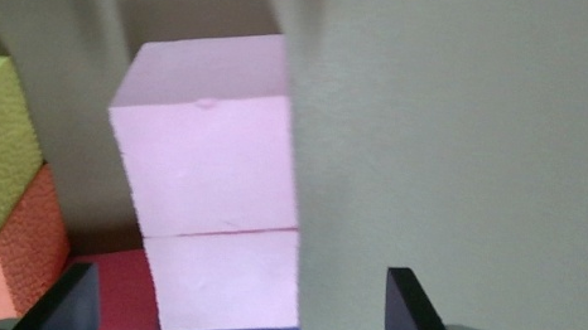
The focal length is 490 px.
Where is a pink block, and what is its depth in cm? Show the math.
Location: (217, 281)
Opposite edges: (156, 284), (297, 278)
Apparent span = √((297 - 156)² + (284 - 278)²) = 141 px
Physical span ≈ 5.7 cm
Depth = focal length × physical span / apparent span = 490 × 5.7 / 141 = 19.8 cm
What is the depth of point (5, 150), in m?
0.21
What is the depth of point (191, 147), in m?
0.17
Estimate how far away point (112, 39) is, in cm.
21.2
